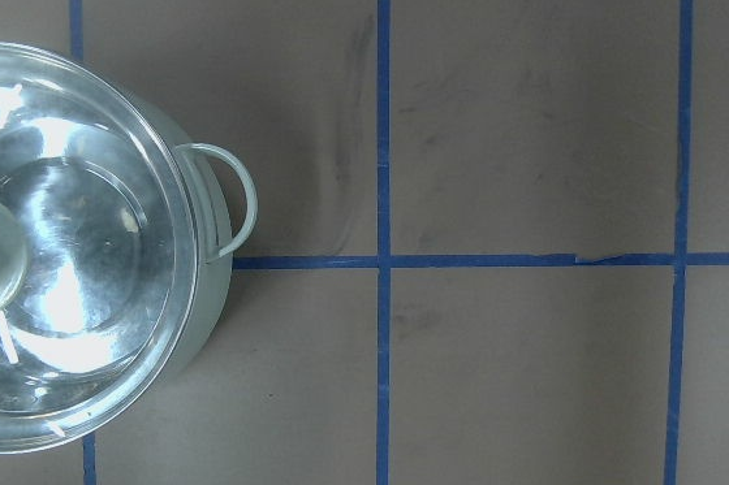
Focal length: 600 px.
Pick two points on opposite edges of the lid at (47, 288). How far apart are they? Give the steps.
Physical span ≈ 23.1 cm
Opposite edges: (47, 52), (47, 446)
Span in pixels = 446 - 52 = 394 px
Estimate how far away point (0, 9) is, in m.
0.470
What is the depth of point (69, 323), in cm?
44.7
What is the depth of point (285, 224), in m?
0.482
